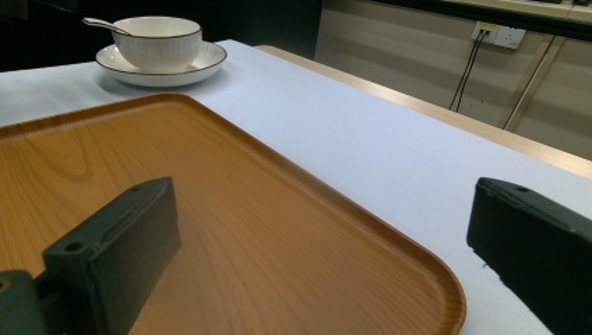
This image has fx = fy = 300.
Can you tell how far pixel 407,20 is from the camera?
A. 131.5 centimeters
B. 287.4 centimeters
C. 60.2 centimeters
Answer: A
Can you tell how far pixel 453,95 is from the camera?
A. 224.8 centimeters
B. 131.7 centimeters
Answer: B
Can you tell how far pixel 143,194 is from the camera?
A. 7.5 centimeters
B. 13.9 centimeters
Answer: A
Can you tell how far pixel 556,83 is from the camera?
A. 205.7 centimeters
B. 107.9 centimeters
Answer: B
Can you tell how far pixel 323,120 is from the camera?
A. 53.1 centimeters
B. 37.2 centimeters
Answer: B
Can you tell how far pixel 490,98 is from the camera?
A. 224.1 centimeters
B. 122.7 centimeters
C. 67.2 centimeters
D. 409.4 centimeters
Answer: B
